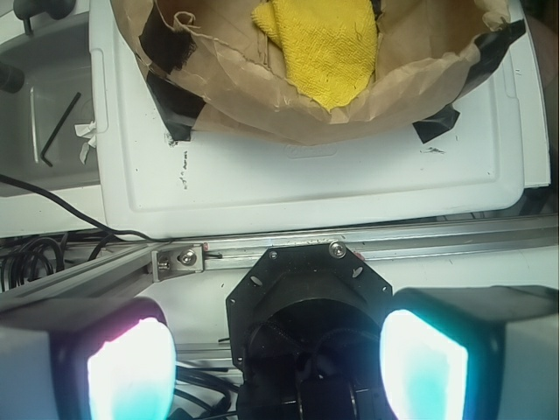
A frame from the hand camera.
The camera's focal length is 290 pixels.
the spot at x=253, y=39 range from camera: 26.3 cm
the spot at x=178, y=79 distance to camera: 16.3 cm
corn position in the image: corn not visible
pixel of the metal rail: x=394, y=241
